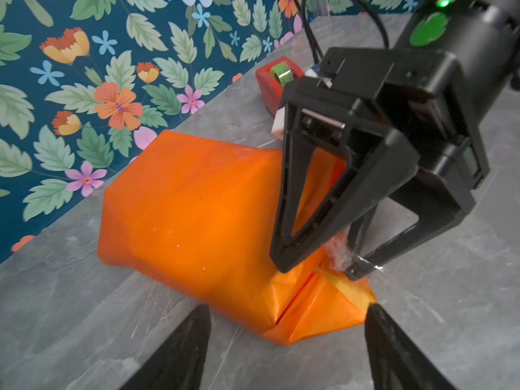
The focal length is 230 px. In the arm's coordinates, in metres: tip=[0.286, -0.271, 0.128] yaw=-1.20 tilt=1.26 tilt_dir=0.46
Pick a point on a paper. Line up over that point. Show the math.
Paper: pixel (193, 206)
Going straight down, the gripper lands at: (327, 371)
Offset right in the picture: about -0.089 m
Offset up in the picture: about 0.097 m
Picture right, in the arm's axes = (cos(yaw), sin(yaw)) = (cos(-1.20), sin(-1.20)) = (0.362, -0.932)
Picture up, in the arm's axes = (-sin(yaw), cos(yaw)) = (0.932, 0.362)
Move = offset right * picture right + offset up * picture up = -0.089 * (0.362, -0.932) + 0.097 * (0.932, 0.362) = (0.058, 0.118) m
New position = tip + move = (0.286, -0.271) + (0.058, 0.118) = (0.344, -0.153) m
Distance to move = sqrt(0.058^2 + 0.118^2) = 0.131 m
Lined up before moving (within 0.02 m)? 0.131 >= 0.02, so no
